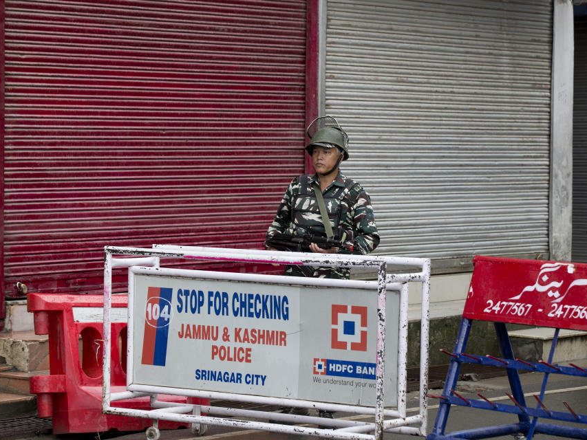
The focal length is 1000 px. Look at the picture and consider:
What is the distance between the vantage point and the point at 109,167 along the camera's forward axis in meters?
9.18

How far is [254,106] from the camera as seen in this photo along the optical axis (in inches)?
410

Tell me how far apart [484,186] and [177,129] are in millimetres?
4795

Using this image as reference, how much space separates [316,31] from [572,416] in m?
6.35

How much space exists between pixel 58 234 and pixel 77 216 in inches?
10.2

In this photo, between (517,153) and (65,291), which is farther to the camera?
(517,153)

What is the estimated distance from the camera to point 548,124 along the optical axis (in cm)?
1352

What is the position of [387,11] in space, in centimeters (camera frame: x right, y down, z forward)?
(110, -244, 1160)

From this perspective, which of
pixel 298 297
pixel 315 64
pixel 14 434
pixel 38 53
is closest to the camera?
pixel 298 297

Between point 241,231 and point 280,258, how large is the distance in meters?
4.65

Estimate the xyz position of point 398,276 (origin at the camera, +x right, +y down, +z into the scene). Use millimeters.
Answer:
(597, 318, 5642)

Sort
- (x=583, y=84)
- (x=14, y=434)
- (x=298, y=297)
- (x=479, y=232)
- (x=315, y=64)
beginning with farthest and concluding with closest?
(x=583, y=84) > (x=479, y=232) > (x=315, y=64) > (x=14, y=434) > (x=298, y=297)

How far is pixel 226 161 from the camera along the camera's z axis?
33.4 ft

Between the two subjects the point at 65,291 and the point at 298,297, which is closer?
the point at 298,297

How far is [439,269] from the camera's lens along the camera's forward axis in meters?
12.2

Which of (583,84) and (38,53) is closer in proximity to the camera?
(38,53)

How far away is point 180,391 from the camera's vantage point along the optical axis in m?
5.87

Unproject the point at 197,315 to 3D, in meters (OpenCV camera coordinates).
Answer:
(-0.56, 0.56, 5.85)

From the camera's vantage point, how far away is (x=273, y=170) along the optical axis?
10673mm

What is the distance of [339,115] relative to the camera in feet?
36.6

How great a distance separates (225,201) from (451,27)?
4.01 meters

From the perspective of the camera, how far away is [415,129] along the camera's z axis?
12.0 meters

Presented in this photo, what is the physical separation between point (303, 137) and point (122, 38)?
99.8 inches
